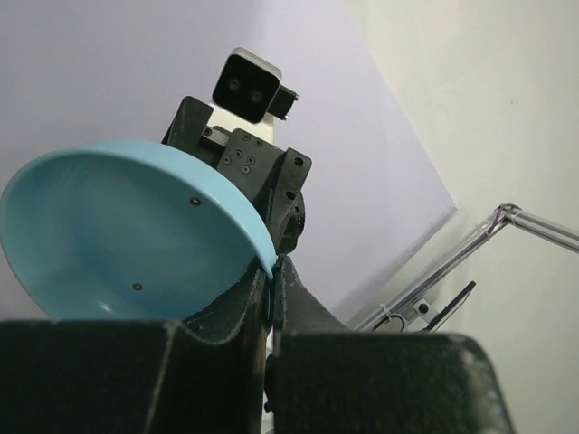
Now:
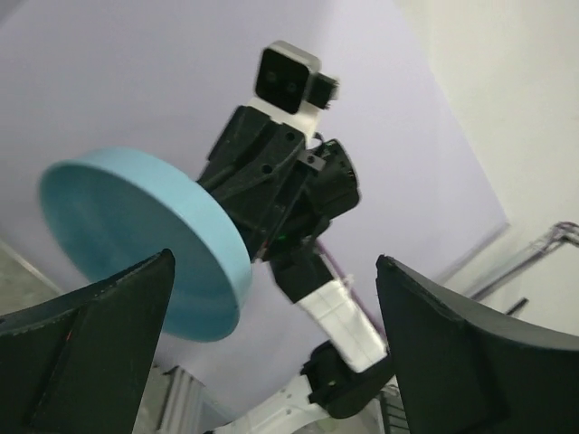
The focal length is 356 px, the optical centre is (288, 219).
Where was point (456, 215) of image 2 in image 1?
[406, 203]
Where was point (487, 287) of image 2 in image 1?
[438, 272]
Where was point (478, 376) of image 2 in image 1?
on the gripper
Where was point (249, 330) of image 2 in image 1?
hidden
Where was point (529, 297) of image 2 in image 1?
[477, 280]
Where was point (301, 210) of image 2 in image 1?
moved
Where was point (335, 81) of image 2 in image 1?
moved
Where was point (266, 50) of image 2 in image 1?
moved
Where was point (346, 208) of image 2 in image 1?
moved
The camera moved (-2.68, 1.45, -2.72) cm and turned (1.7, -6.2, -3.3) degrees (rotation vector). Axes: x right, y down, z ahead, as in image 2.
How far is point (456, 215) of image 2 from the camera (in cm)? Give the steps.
In image 1: (406, 203)
Lens distortion: small
Without the rotation = (406, 203) rotated by (-1.7, 6.2, 3.3) degrees = (451, 221)
Shift in y = 221 - 215 = 6 px, too small to triangulate
Estimated depth: about 82.0 cm
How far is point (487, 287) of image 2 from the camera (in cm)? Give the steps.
In image 1: (438, 272)
Lens distortion: small
Without the rotation = (438, 272) rotated by (-1.7, 6.2, 3.3) degrees = (483, 296)
Shift in y = 296 - 287 = 9 px, too small to triangulate
Estimated depth: about 81.1 cm
